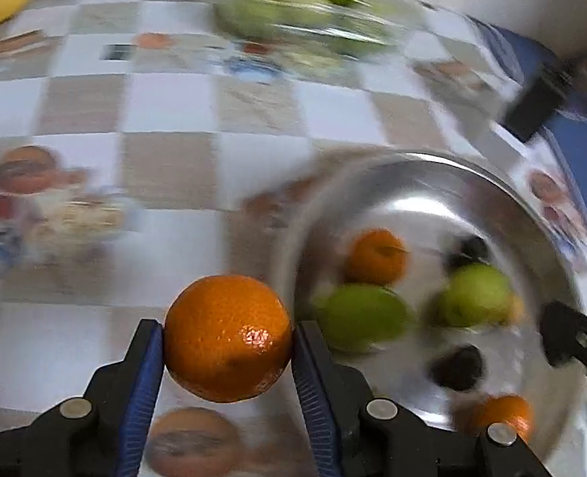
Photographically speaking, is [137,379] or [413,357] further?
[413,357]

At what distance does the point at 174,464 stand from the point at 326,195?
168 millimetres

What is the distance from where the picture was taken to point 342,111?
0.320 m

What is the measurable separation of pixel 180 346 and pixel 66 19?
0.358m

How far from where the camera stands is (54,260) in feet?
0.688

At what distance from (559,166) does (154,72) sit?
0.412 metres

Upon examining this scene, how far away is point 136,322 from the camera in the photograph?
0.208 m

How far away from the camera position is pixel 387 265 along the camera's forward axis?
233 millimetres

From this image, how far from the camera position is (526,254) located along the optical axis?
0.285 m

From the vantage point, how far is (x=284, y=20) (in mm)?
317

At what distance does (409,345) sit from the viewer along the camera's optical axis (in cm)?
24.1

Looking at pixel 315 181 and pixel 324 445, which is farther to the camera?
pixel 315 181

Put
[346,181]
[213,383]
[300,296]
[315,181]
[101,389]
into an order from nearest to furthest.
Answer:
1. [101,389]
2. [213,383]
3. [300,296]
4. [346,181]
5. [315,181]

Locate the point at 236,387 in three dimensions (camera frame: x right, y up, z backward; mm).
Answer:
(-15, -43, -113)

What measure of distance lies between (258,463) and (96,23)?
37.5 cm

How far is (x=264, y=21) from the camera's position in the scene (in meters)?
0.317

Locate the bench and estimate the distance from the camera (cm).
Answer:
(95, 99), 26.7 cm

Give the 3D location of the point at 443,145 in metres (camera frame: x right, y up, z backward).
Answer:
(0.132, 0.078, -0.335)
